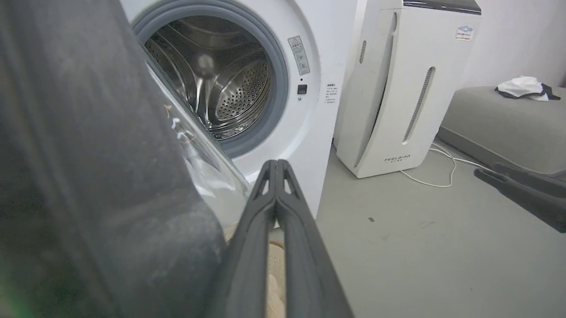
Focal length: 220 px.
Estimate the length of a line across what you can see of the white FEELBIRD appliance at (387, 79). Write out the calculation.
Actual span ≈ 40.6 cm
Opposite edges: (353, 69), (450, 99)
Span in the image = sqrt((450 - 353)^2 + (99 - 69)^2) = 102 px
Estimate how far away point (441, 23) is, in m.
0.667
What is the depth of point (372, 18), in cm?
73.7
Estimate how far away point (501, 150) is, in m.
1.031
